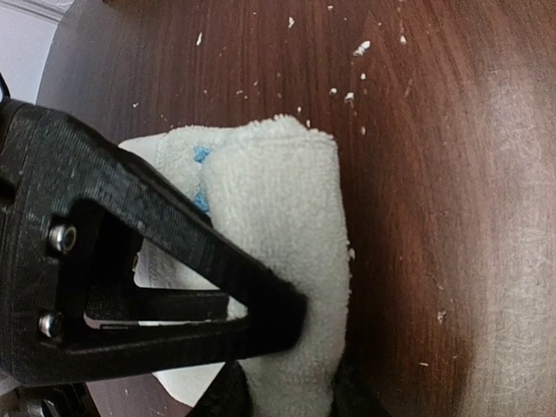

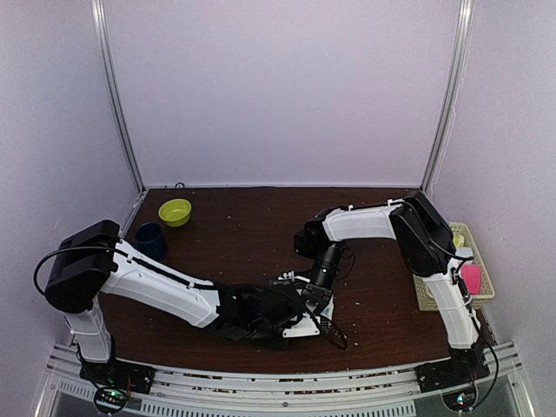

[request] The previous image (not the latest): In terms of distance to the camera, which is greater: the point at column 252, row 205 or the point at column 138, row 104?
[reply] the point at column 138, row 104
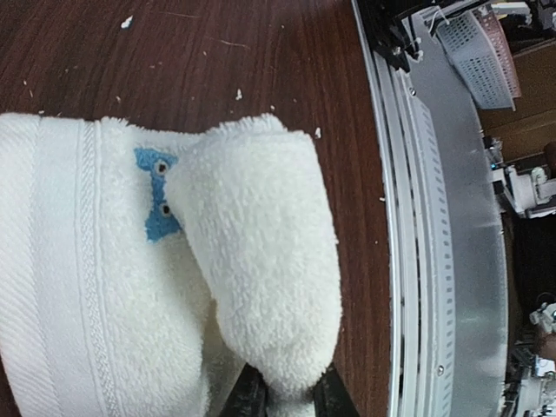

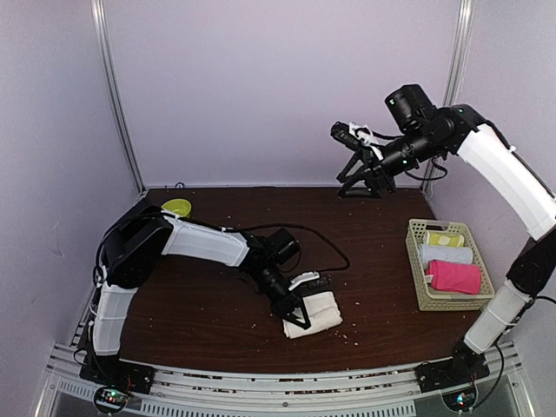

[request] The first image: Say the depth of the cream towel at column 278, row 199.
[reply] 7.6 centimetres
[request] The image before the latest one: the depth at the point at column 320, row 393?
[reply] 6.9 centimetres
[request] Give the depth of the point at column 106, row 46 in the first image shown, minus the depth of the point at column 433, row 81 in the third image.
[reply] -14.3 centimetres
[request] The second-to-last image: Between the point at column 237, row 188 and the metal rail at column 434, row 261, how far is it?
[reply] 22.3 centimetres
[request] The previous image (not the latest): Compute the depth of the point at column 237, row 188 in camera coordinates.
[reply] 6.8 centimetres
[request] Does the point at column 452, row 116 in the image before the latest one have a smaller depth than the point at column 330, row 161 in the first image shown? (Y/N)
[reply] N
